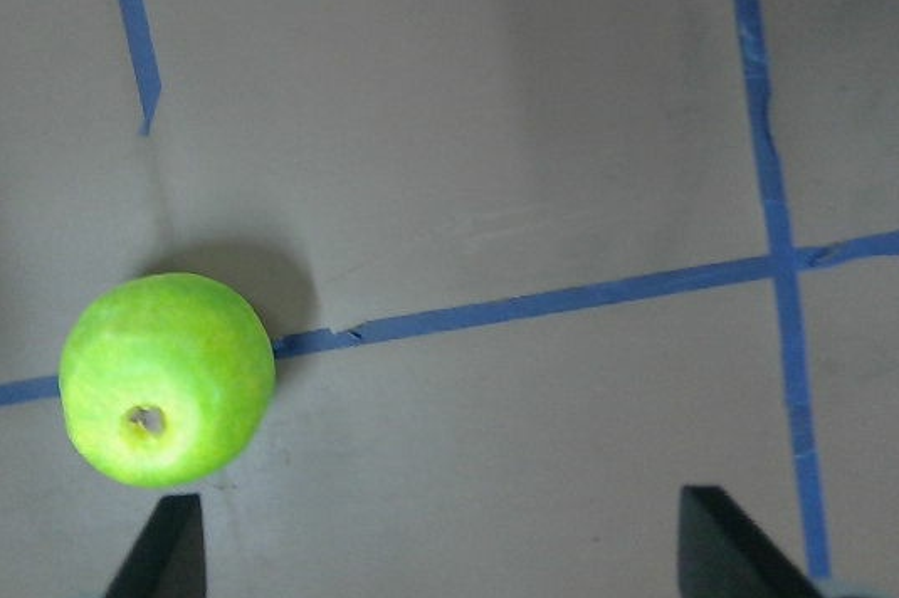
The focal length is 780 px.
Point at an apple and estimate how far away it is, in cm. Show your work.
Position in the image: (167, 360)
Endpoints: (61, 397), (273, 362)
Span in pixels = sqrt((273 - 61)^2 + (397 - 362)^2) = 215 px
Physical span ≈ 7.7 cm
Depth = focal length * physical span / span in pixels = 780 * 7.7 / 215 = 27.9 cm
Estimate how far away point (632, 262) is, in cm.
32.4
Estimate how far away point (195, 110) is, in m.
0.324
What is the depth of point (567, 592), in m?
0.348
